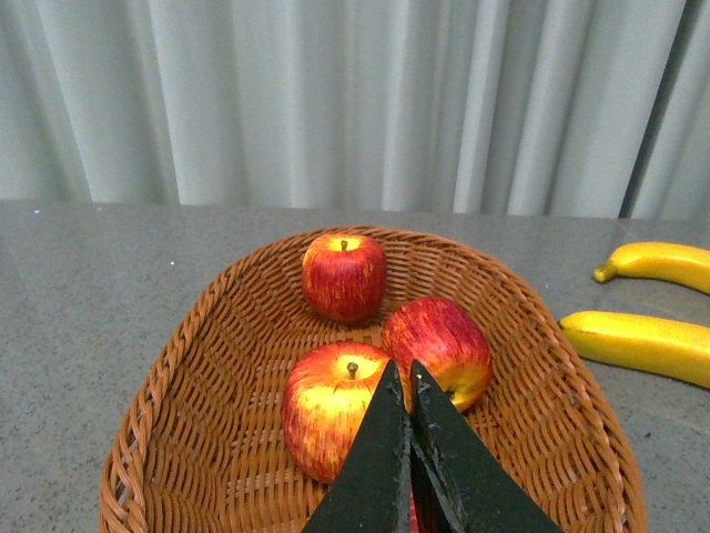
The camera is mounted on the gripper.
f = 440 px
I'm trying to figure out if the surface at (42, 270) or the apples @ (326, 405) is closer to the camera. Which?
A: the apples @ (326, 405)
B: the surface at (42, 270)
A: the apples @ (326, 405)
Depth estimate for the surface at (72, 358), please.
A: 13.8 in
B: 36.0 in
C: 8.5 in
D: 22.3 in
A: 13.8 in
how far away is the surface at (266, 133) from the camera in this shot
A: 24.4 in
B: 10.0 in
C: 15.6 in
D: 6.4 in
A: 24.4 in
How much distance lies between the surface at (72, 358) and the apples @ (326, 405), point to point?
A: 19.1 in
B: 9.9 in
B: 9.9 in
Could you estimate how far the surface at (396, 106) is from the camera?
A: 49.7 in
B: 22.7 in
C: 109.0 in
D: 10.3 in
B: 22.7 in
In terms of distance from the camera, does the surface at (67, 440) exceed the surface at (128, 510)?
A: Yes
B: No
A: Yes
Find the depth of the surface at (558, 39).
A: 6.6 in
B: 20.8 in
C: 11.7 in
B: 20.8 in
